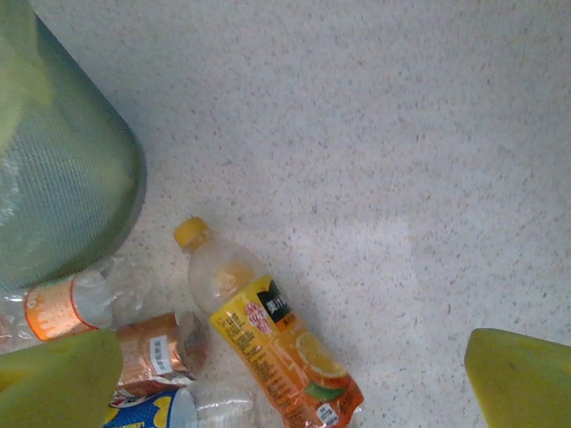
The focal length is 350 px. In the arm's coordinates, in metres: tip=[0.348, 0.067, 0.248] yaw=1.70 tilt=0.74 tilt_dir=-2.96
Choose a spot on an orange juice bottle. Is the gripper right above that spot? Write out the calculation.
Orange juice bottle: at (277, 342)
Spot straight below the gripper: (304, 329)
Offset right in the picture ≈ -0.020 m
Offset up in the picture ≈ -0.009 m
Picture right, in the arm's axes = (cos(yaw), sin(yaw)) = (cos(1.70), sin(1.70)) = (-0.129, 0.992)
Picture up, in the arm's axes = (-sin(yaw), cos(yaw)) = (-0.992, -0.129)
Move = offset right × picture right + offset up × picture up = -0.020 × (-0.129, 0.992) + (-0.009) × (-0.992, -0.129) = (0.012, -0.019) m
Target = tip + move = (0.348, 0.067) + (0.012, -0.019) = (0.360, 0.048) m
Length of the move = √(0.012² + (-0.019)²) = 0.022 m
Lined up (within 0.02 m)? 0.022 ≥ 0.02, so no
